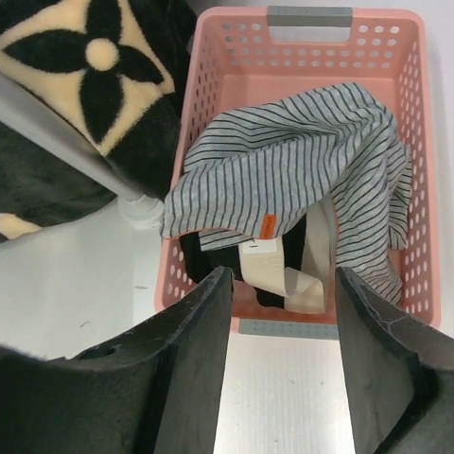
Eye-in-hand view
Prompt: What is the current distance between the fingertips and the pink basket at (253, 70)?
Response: 35.6 centimeters.

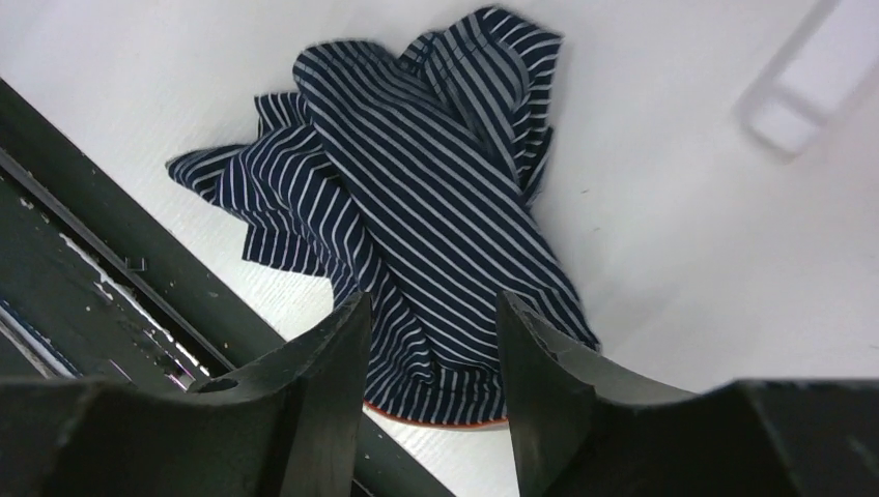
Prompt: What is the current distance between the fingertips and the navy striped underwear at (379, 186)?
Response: 7.1 centimeters.

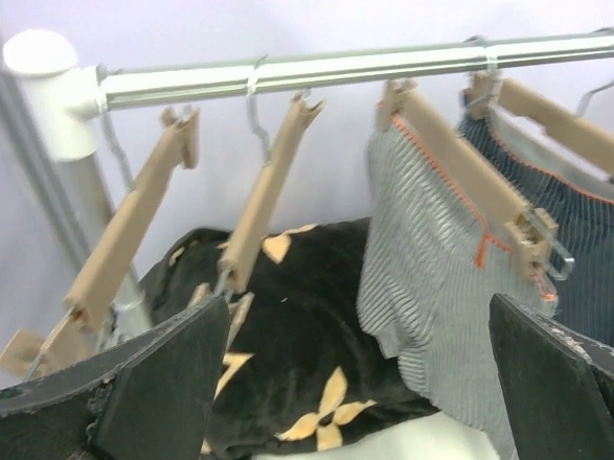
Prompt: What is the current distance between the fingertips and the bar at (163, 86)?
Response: 17.7 centimeters.

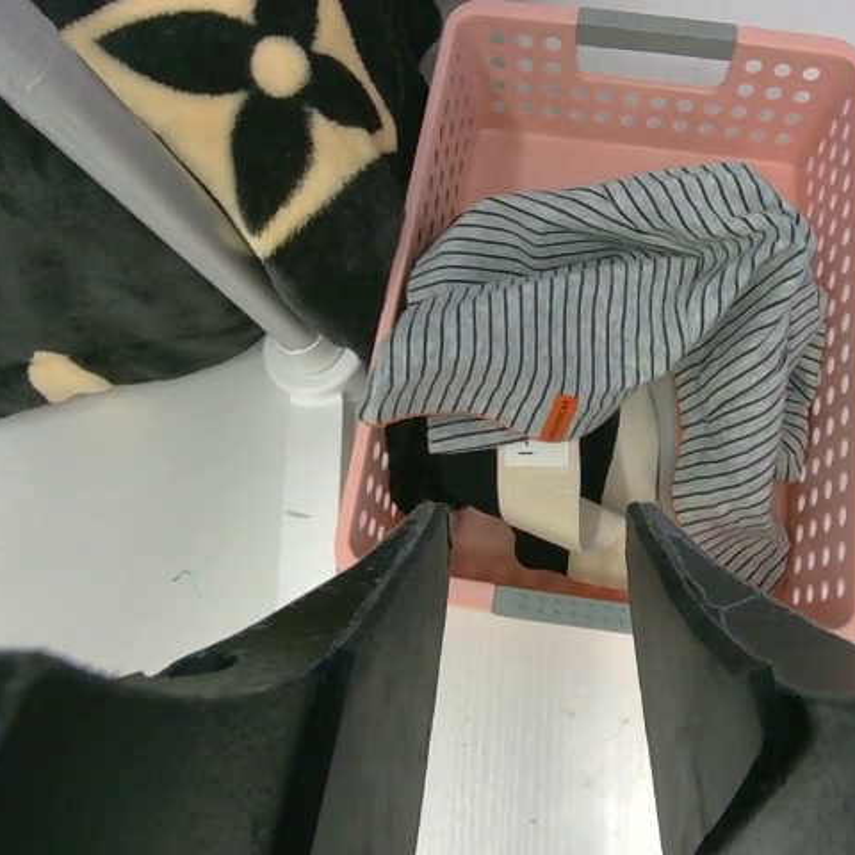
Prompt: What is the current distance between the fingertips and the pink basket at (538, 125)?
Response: 35.9 centimeters.

